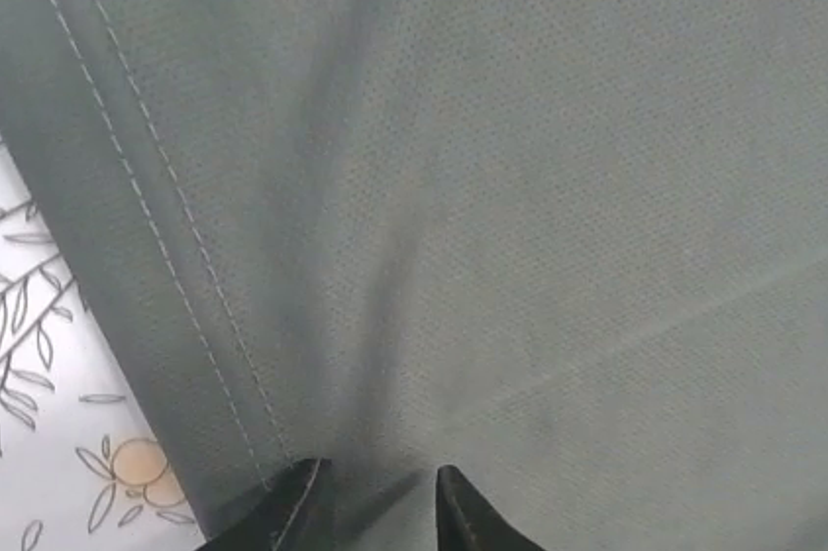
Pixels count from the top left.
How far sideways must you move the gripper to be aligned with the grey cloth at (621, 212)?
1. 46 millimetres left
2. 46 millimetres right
2
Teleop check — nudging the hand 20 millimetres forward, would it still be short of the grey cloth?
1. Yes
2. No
1
